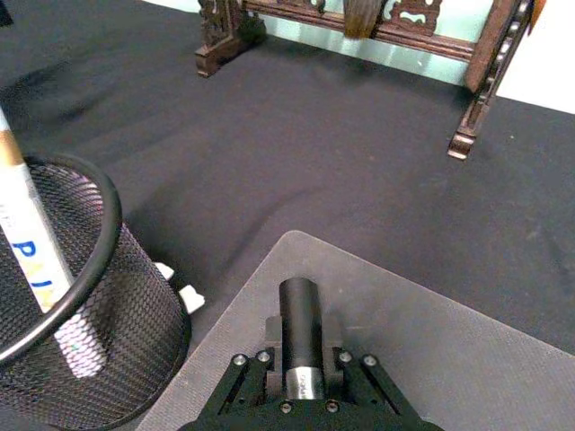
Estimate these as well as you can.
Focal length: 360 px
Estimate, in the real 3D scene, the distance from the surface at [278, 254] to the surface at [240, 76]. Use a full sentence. A string stretched from the surface at [278, 254] to the surface at [240, 76] would measure 21.7 cm.
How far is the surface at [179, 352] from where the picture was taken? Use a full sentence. The camera's distance to the surface at [179, 352] comes out to 17.4 cm.
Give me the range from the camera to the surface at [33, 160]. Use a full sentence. The surface at [33, 160] appears at a camera distance of 13.6 cm.
